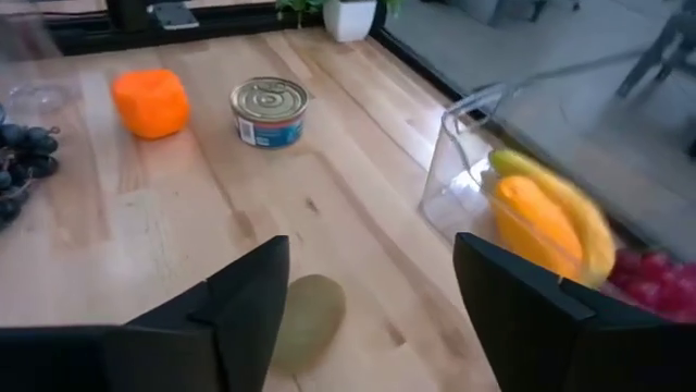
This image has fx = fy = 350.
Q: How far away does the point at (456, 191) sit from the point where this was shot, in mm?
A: 393 mm
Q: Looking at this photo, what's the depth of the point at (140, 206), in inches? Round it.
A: 13 in
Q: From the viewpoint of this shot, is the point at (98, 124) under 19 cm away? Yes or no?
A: no
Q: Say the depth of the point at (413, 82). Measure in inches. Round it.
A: 21 in
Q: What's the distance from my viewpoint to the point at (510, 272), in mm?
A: 77 mm
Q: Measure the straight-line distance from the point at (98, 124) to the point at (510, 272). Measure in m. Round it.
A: 0.45 m
